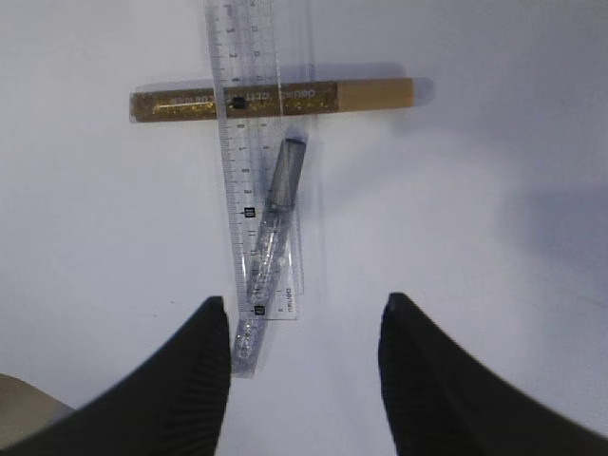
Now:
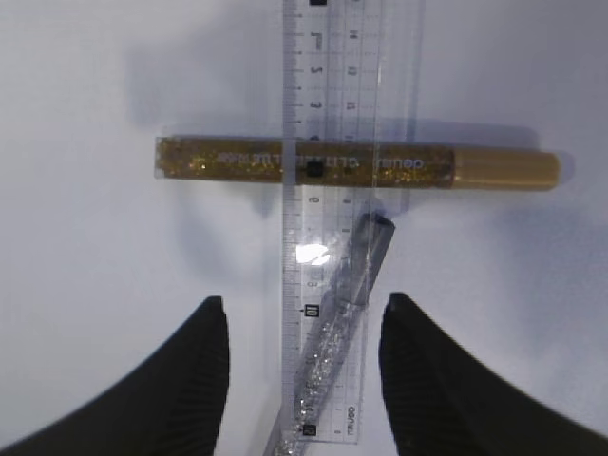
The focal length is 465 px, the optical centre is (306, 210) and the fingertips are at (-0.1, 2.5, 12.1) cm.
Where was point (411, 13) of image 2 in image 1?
out of view
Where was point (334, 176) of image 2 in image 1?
[253, 107]
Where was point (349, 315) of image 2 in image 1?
[279, 215]
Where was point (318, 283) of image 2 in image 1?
[252, 190]
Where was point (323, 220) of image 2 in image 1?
[249, 141]
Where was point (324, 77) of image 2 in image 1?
[236, 35]
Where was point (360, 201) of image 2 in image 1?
[273, 124]
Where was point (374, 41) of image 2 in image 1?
[267, 6]
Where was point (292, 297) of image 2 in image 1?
[234, 203]
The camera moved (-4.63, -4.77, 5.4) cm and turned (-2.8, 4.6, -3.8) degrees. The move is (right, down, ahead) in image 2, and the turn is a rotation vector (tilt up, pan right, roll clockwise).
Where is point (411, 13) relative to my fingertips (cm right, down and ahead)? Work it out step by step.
Match in image 1: out of view, so can't triangulate
Depth ≈ 14.5 cm
Right of the camera = (x - centre x) · depth / focal length = (411 - 306) · 14.5 / 465 = 3.3 cm
Down from the camera = (y - centre y) · depth / focal length = (13 - 210) · 14.5 / 465 = -6.1 cm
From the fingertips = (right, down, depth) - fingertips = (3.3, -6.1, 14.5) - (-0.1, 2.5, 12.1) = (3.4, -8.6, 2.4) cm
Would the fingertips close on that exact spot? no
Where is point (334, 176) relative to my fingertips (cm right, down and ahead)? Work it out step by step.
Match in image 1: (253, 107)
Lens distortion: small
Corrected for the turn = (253, 107) rotated by (2.8, -4.6, 3.8) degrees = (222, 77)
Disparity in x = 222 - 334 = -112 px
Pixels from centre = 222 - 306 = -84 px
Depth = (focal length · move right - pixels from centre · move ahead) / disparity = (465 · (-4.63) - (-84) · 5.4) / (-112) = (-2152.95 - (-453.6)) / (-112) = -1699.35 / (-112) = 15.2 cm
Right of the camera = (x - centre x) · depth / focal length = (334 - 306) · 15.2 / 465 = 0.9 cm
Down from the camera = (y - centre y) · depth / focal length = (176 - 210) · 15.2 / 465 = -1.1 cm
From the fingertips = (right, down, depth) - fingertips = (0.9, -1.1, 15.2) - (-0.1, 2.5, 12.1) = (1.0, -3.6, 3.1) cm
Would the fingertips close on that exact spot? no
